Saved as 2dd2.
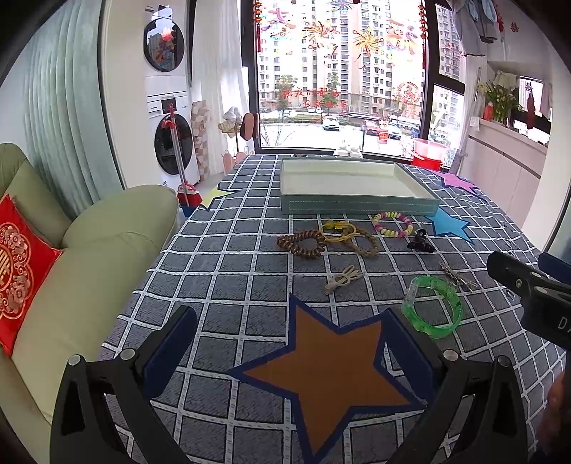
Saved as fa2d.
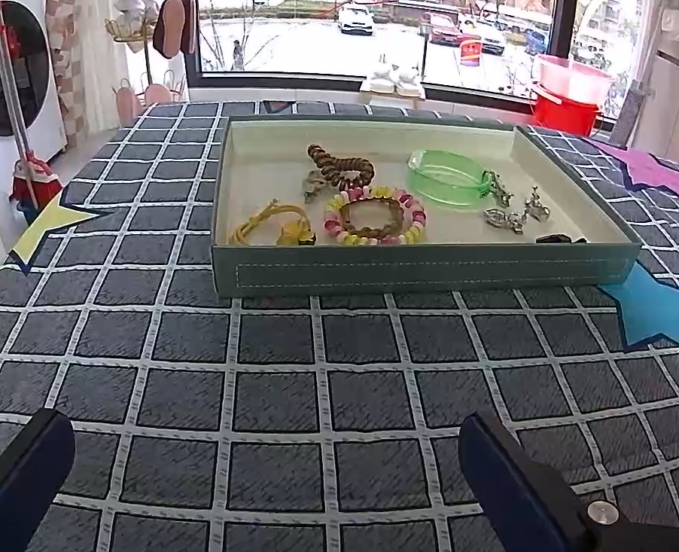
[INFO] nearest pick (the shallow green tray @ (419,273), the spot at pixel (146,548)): the spot at pixel (146,548)
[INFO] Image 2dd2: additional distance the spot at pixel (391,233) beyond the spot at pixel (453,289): 10 cm
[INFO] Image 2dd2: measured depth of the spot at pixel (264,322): 20 cm
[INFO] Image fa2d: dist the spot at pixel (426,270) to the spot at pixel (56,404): 21 cm
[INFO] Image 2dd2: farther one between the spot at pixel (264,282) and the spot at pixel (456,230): the spot at pixel (456,230)
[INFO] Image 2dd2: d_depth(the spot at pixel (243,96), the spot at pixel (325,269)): 147 cm
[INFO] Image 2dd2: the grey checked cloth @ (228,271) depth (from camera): 25 cm
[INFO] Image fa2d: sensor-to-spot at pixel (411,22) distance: 182 cm
